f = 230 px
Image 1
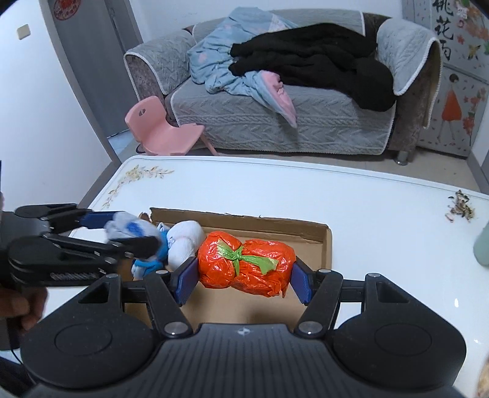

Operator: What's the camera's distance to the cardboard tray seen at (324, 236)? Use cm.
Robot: 28.9cm
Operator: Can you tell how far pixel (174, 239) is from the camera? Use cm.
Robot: 27.9cm
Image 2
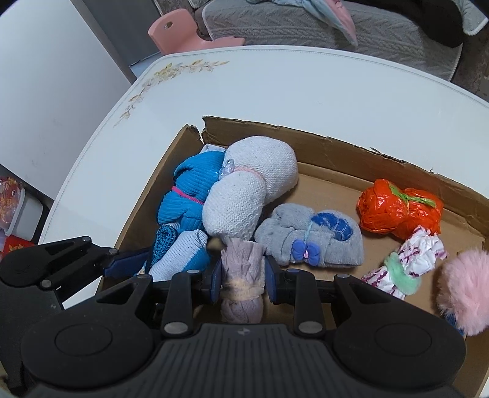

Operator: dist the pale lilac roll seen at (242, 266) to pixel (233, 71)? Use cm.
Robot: 28.6cm
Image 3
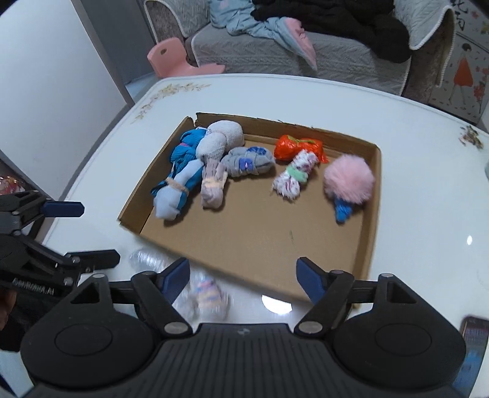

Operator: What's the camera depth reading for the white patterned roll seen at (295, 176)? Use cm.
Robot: 27.6cm
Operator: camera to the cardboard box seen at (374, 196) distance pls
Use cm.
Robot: 23.5cm
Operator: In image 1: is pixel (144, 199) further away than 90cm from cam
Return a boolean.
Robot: false
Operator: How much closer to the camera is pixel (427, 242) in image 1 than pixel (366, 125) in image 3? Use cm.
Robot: 8.4cm
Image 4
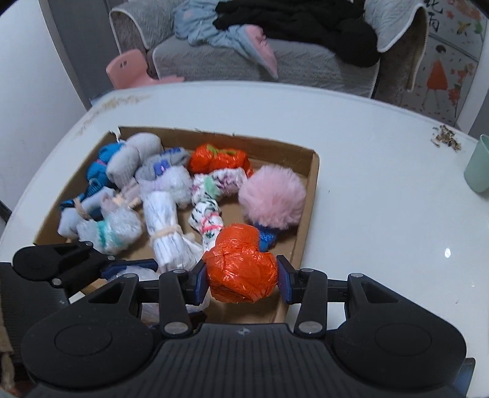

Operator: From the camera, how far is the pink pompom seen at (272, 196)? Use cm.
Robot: 18.9cm
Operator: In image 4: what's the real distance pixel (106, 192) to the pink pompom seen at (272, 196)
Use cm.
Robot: 17.7cm
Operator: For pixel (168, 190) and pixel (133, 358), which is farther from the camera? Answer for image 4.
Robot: pixel (168, 190)
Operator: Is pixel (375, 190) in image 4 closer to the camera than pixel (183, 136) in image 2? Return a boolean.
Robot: false
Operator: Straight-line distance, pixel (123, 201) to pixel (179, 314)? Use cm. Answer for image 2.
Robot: 19.7cm
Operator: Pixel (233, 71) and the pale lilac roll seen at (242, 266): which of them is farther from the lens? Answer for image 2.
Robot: pixel (233, 71)
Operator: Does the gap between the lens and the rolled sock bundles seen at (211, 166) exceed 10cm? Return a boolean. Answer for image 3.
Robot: true
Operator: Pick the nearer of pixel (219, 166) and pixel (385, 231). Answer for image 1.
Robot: pixel (385, 231)
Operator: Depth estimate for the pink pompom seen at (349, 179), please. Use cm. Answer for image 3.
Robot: 24.4cm
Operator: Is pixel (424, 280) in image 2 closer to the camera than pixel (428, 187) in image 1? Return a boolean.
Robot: true
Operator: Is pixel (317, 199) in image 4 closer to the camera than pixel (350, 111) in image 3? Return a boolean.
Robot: true
